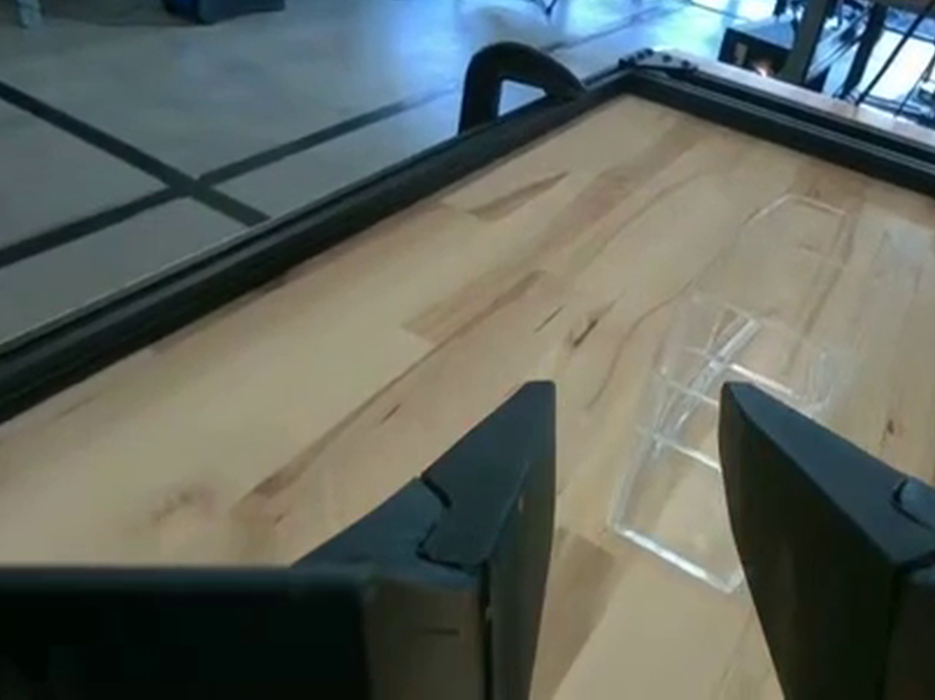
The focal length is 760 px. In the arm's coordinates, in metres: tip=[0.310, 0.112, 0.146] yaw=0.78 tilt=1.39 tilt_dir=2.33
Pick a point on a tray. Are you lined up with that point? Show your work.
Tray: pixel (638, 526)
Where the gripper would land if it went straight down: below the picture
Error right in the picture ≈ 0.033 m
Error up in the picture ≈ 0.122 m
Picture right, in the arm's axes = (cos(yaw), sin(yaw)) = (cos(0.78), sin(0.78)) = (0.711, 0.703)
Picture up, in the arm's axes = (-sin(yaw), cos(yaw)) = (-0.703, 0.711)
Move = error right × picture right + error up × picture up = 0.033 × (0.711, 0.703) + 0.122 × (-0.703, 0.711) = (-0.062, 0.110) m
Goal = tip + move = (0.310, 0.112) + (-0.062, 0.110) = (0.248, 0.222) m
Length of the move = √((-0.062)² + 0.110²) = 0.126 m
Lined up (within 0.02 m)? 0.126 ≥ 0.02, so no
